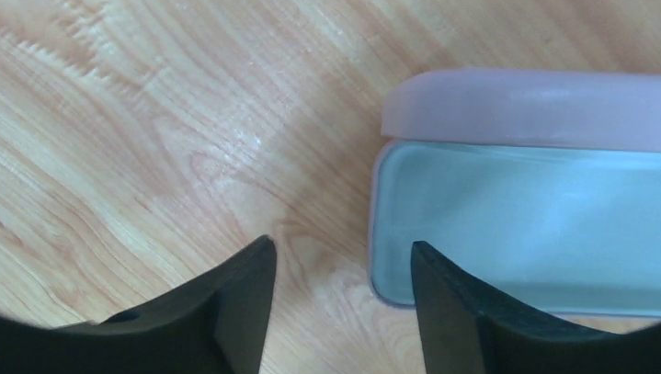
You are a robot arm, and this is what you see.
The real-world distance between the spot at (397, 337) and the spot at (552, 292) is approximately 2.8 in.
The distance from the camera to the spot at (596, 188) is 6.2 in.
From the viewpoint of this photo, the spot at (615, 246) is 6.4 in away.
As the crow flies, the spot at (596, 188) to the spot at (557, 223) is 0.8 in.
